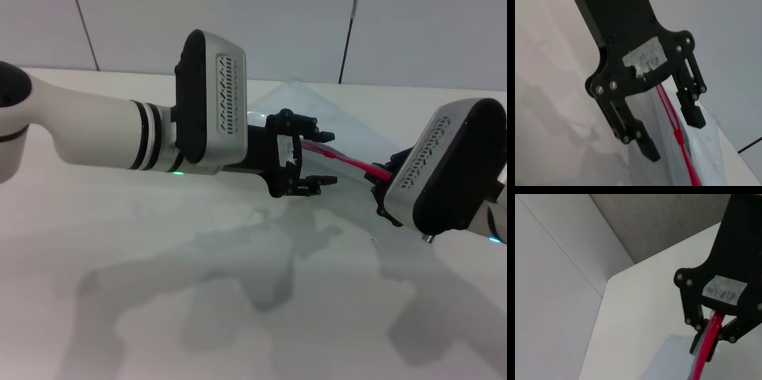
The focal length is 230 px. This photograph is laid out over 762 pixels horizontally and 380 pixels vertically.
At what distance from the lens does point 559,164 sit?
0.243 m

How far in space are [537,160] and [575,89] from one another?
10.5 centimetres

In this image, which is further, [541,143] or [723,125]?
[723,125]

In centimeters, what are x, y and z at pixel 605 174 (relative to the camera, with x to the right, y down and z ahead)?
(-4.0, 9.0, 26.2)

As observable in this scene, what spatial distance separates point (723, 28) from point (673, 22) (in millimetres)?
107

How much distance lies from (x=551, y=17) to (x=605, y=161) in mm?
241

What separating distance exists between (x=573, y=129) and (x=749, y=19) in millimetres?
321

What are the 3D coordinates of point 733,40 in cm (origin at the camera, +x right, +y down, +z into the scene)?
(16.0, -9.1, 40.7)

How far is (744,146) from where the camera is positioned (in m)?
0.430

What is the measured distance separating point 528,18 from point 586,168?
23.3 cm

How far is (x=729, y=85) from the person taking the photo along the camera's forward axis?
16.80 inches

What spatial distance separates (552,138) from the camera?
25.4 cm

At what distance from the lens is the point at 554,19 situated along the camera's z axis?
37.1cm

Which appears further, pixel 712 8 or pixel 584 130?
pixel 712 8

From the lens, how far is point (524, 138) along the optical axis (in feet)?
0.784

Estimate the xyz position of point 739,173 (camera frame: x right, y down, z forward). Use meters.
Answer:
(0.169, 0.137, 0.406)

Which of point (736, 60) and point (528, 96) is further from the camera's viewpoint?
point (736, 60)

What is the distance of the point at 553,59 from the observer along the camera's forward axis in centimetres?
32.0

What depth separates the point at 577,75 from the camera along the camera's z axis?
326mm

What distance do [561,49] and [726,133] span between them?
33.0 cm

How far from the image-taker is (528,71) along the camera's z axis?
0.288 metres
